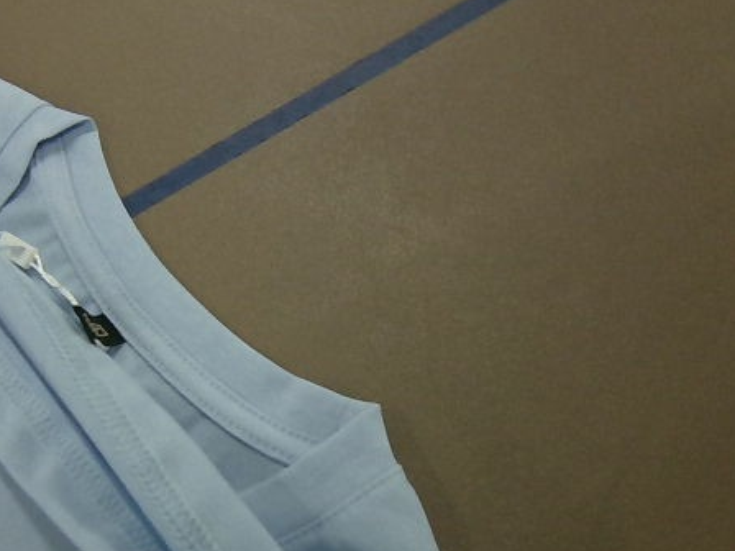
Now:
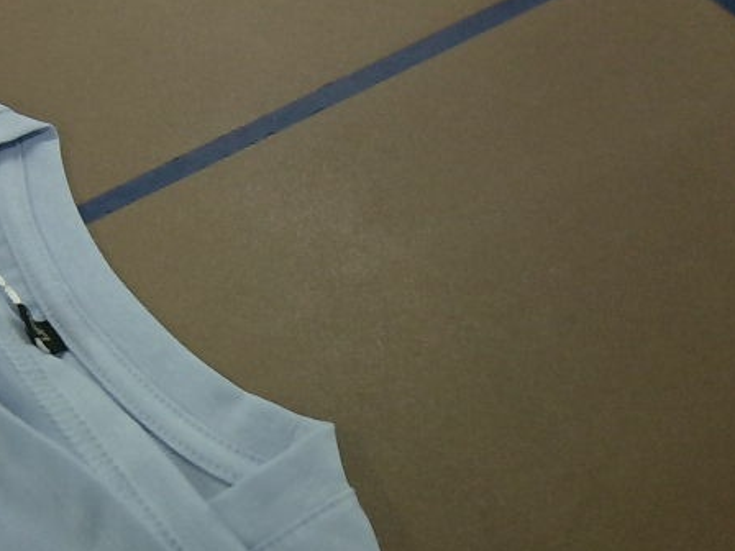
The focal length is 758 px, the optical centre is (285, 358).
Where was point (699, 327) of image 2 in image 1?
[729, 297]
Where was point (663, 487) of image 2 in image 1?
[695, 455]
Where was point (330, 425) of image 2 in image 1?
[377, 406]
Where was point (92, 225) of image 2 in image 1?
[138, 217]
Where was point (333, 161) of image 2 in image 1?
[367, 142]
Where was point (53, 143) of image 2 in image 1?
[92, 136]
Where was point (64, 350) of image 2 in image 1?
[122, 342]
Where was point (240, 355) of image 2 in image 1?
[288, 340]
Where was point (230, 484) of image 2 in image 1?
[286, 465]
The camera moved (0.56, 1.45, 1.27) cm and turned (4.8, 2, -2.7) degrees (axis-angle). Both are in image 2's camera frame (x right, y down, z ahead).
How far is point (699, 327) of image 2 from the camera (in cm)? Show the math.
Same point in image 1: (729, 297)
Lens distortion: small
With the camera's turn undone = (729, 297) rotated by (-4.8, -2, 2.7) degrees = (694, 381)
Parallax in y = 381 − 327 = 54 px
Pixels from centre = 381 − 358 = 23 px
Depth = (focal length × move down − pixels from centre × move ahead) ÷ parallax = (758 × 1.45 − 23 × 1.27) ÷ 54 = (1099.1 − 29.21) ÷ 54 = 1069.89 ÷ 54 = 19.8 cm
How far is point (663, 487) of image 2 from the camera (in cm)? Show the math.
Same point in image 1: (695, 455)
Lens distortion: small
With the camera's turn undone = (695, 455) rotated by (-4.8, -2, 2.7) degrees = (661, 537)
Parallax in y = 537 − 487 = 50 px
Pixels from centre = 537 − 358 = 179 px
Depth = (focal length × move down − pixels from centre × move ahead) ÷ parallax = (758 × 1.45 − 179 × 1.27) ÷ 50 = (1099.1 − 227.33) ÷ 50 = 871.77 ÷ 50 = 17.4 cm
